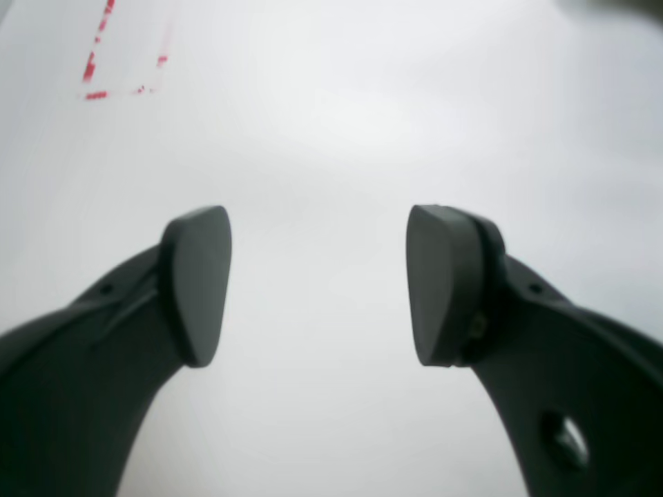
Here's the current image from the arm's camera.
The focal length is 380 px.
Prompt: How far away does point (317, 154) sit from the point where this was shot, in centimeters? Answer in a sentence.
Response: From the lens, point (317, 154) is about 27.0 cm away.

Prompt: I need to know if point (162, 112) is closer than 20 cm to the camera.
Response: Nope

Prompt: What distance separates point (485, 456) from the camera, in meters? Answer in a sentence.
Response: The depth of point (485, 456) is 0.179 m.

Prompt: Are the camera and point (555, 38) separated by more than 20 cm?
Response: Yep

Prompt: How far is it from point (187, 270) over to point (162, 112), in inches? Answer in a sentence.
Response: A straight line from point (187, 270) to point (162, 112) would be 10.8 in long.

